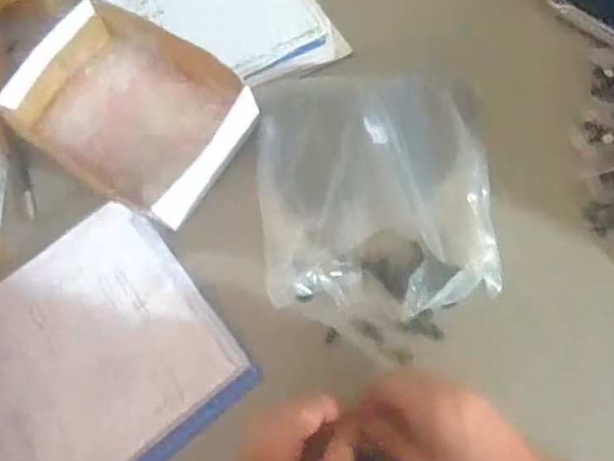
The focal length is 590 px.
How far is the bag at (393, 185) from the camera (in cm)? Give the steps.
Edge pixels: (378, 76), (378, 324)
Actual span ~ 22.9 cm
Span in the image = 324 - 76 = 248 px
Depth = focal length * actual span / span in the image = 590 * 22.9 / 248 = 54.5 cm
